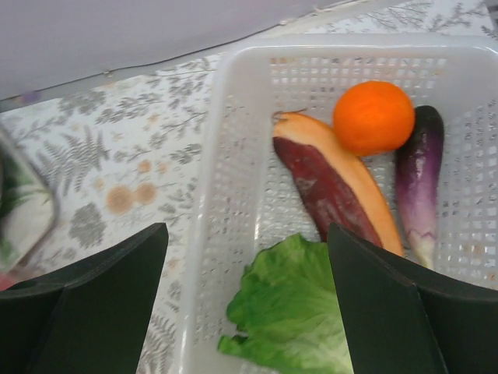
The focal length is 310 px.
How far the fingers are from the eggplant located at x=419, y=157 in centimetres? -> 23.7 cm.
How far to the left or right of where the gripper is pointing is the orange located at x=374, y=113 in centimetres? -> 11.2 cm right.
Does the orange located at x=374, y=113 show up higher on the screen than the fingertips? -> Yes.
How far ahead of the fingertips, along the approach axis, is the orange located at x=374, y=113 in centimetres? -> 14.6 cm.
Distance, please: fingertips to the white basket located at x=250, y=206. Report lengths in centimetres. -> 21.2 cm.
